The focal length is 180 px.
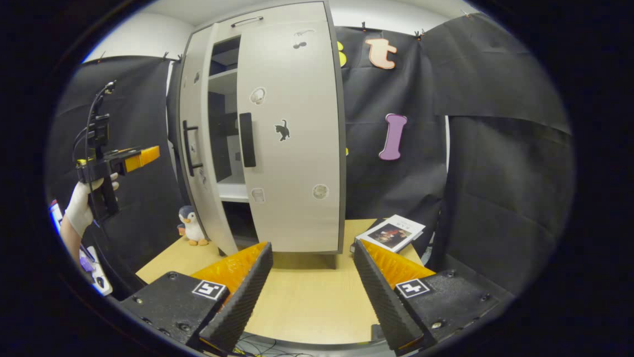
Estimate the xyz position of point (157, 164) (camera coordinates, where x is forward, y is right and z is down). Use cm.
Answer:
(79.1, -101.6, -9.8)

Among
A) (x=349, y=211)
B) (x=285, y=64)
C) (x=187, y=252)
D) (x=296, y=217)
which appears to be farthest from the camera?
(x=349, y=211)

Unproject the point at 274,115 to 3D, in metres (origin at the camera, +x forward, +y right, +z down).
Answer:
(0.367, -0.094, -0.159)

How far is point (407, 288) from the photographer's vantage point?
6.5cm

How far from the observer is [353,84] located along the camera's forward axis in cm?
79.5

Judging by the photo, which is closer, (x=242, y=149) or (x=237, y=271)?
(x=237, y=271)

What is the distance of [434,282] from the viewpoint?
0.063 metres

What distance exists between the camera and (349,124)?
0.867 meters

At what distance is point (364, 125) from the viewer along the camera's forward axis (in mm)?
862

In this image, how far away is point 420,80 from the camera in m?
0.726

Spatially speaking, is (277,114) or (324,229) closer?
(277,114)

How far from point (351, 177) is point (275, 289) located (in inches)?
28.70

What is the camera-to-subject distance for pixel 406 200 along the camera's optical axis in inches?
38.60

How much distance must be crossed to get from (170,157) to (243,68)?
1.009 m

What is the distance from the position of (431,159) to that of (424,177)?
0.128 meters

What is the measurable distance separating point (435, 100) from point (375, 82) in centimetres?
35.8

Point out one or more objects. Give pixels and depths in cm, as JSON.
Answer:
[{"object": "tall pale grey cabinet", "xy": [264, 126], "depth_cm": 37.4}, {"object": "light wooden tabletop", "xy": [308, 298], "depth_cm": 43.0}]

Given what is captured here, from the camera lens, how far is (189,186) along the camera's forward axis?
0.451 meters
